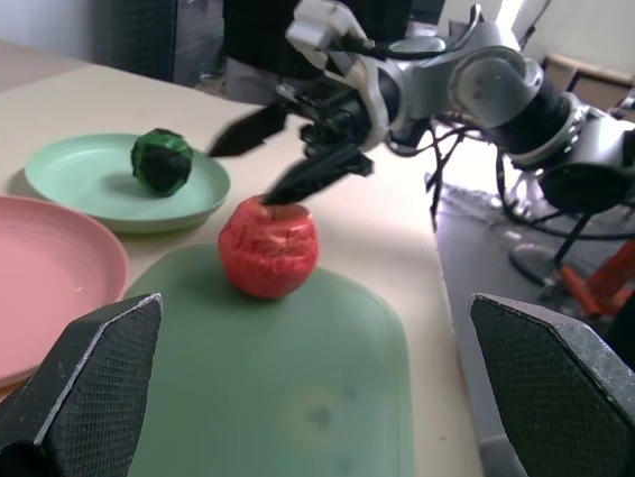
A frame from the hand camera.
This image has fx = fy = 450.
- Dragging the mouse pointer from the green-and-black ball to the reddish apple in this image, which way would it move, right or left?
- right
- Scanning the photo from left to right, which object comes up first: the reddish apple or the green-and-black ball?
- the green-and-black ball
- Using screen coordinates where y increases downward, is the dy needed to move a cursor from the reddish apple to the green-and-black ball negative or positive?
- negative
